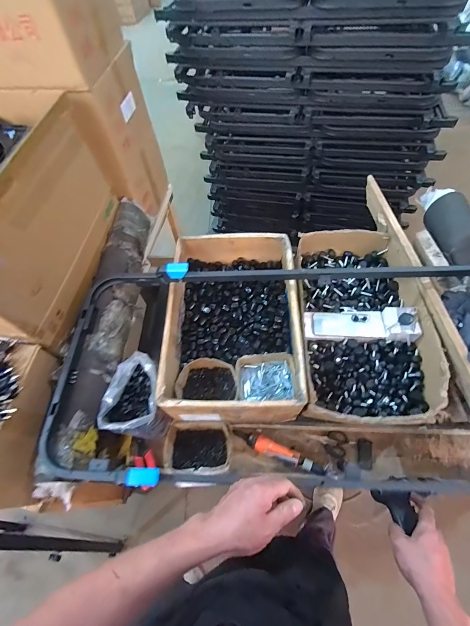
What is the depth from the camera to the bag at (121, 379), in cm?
77.4
